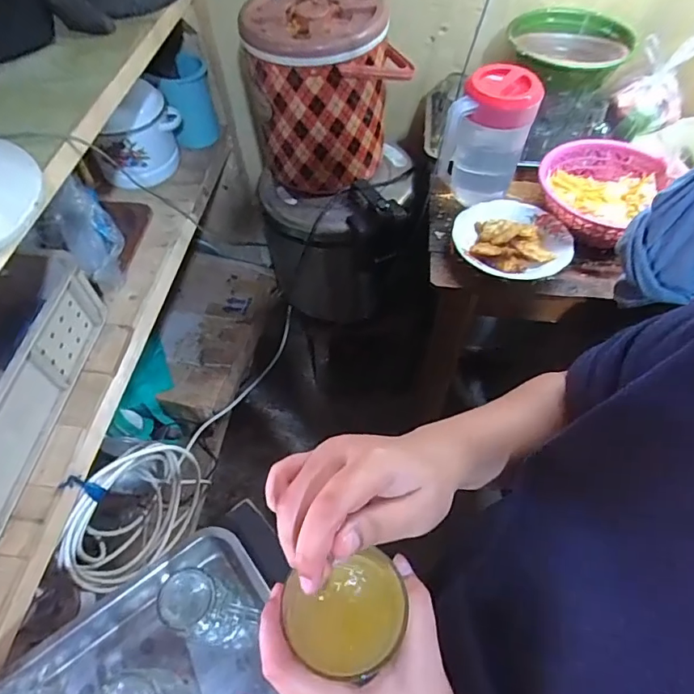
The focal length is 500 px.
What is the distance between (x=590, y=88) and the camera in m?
1.004

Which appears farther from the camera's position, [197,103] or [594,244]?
[197,103]

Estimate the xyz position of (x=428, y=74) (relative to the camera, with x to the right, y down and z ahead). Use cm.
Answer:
(21.0, -70.4, 128.7)

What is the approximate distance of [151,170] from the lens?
104.9 centimetres

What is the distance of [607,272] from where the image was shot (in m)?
0.893

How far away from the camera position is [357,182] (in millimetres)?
1053

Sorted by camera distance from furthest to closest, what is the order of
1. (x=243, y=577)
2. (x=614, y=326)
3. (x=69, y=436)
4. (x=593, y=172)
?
(x=614, y=326)
(x=593, y=172)
(x=69, y=436)
(x=243, y=577)

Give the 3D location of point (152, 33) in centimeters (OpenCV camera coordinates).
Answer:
(-32.6, -52.6, 83.7)

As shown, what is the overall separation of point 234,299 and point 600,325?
1.039 metres

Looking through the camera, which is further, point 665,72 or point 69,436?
point 665,72

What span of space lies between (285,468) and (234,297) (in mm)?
1278

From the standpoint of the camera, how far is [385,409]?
1590 mm

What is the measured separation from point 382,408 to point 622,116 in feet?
3.234

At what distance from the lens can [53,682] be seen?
578 mm

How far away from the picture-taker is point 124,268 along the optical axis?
36.88 inches

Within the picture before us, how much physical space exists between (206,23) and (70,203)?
466mm

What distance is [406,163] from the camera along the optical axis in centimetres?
114.9

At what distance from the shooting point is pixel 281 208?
107.7 cm

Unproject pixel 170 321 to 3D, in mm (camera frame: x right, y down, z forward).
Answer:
(-512, -74, 1446)

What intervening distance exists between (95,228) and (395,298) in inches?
25.93

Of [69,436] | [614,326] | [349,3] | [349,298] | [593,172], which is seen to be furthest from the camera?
[614,326]

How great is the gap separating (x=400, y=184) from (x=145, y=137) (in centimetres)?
54.4

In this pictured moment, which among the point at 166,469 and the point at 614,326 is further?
the point at 614,326
